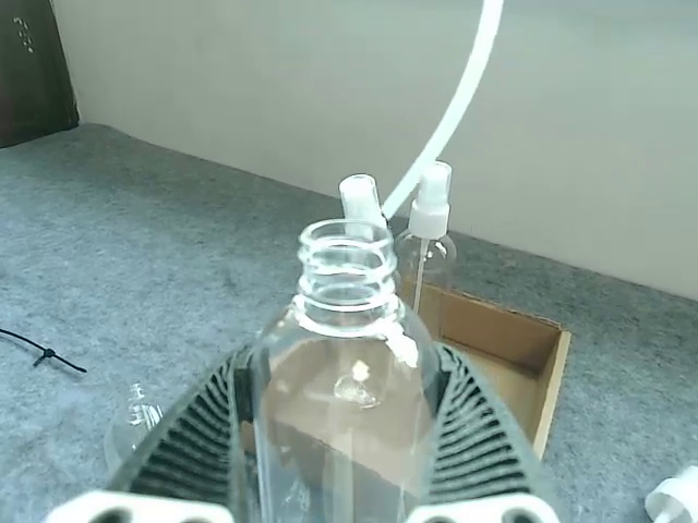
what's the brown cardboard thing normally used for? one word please storage
From where this photo was taken, how far away is the spot at pixel (x=664, y=239)? Use centimetres. Say it as you would aloud. forty-two centimetres
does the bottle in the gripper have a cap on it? no, its top is open
how far between the spot at pixel (x=599, y=163) and the spot at pixel (x=7, y=252)
Use centimetres. Say it as you would aloud. fifty-one centimetres
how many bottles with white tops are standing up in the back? there are two bottles with white tops.
